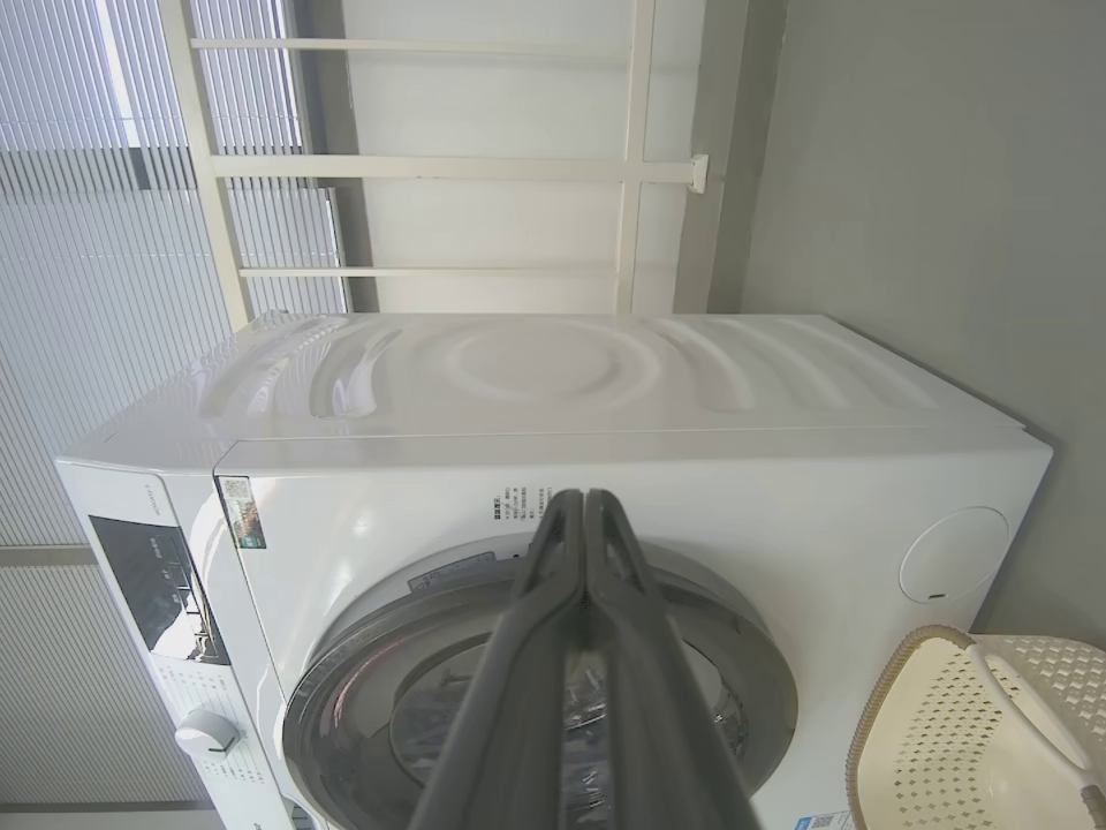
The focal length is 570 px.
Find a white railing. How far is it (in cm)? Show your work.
Position in the image: (634, 171)
Edge pixels: (192, 164), (643, 145)
Apparent size = √((643 - 192)² + (164 - 145)²) = 451 px
Actual size ≈ 80.5 cm
Depth = focal length · actual size / apparent size = 570 · 80.5 / 451 = 101.7 cm
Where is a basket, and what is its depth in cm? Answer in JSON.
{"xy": [1084, 770], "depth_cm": 31.5}
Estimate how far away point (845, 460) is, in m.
0.428
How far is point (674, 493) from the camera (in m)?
0.429
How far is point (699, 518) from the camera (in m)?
0.440
